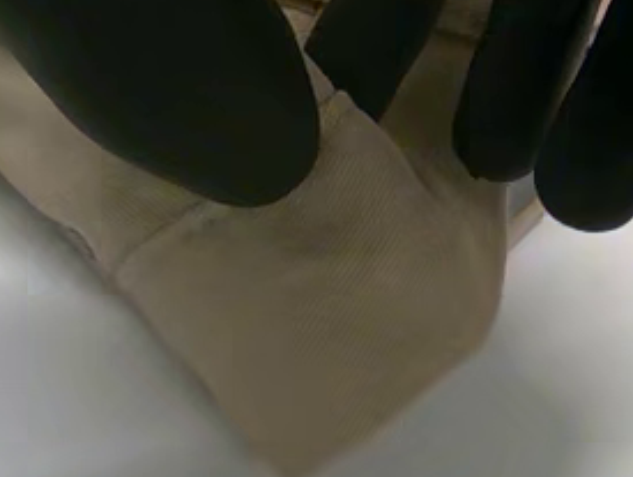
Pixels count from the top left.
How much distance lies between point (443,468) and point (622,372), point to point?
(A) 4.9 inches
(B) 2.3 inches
B
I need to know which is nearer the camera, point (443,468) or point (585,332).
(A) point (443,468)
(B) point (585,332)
A
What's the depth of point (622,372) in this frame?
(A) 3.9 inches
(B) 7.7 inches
B
